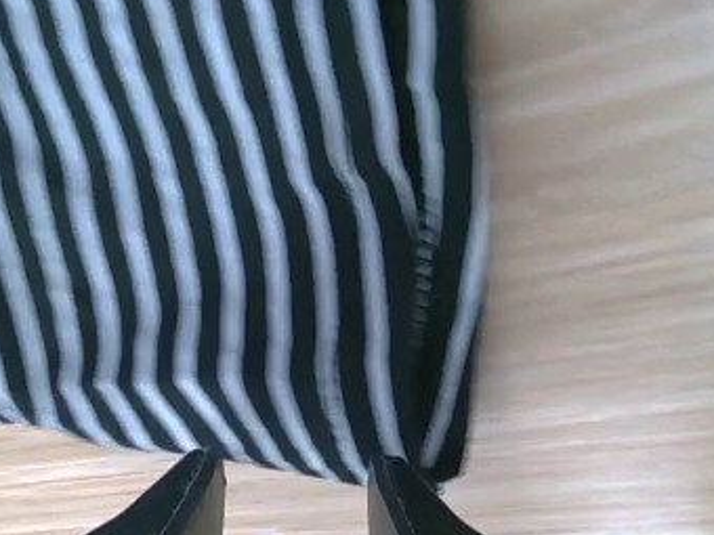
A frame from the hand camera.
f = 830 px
The distance from the gripper fingertips to the striped cloth @ [89, 150] is what? -> 7.9 cm
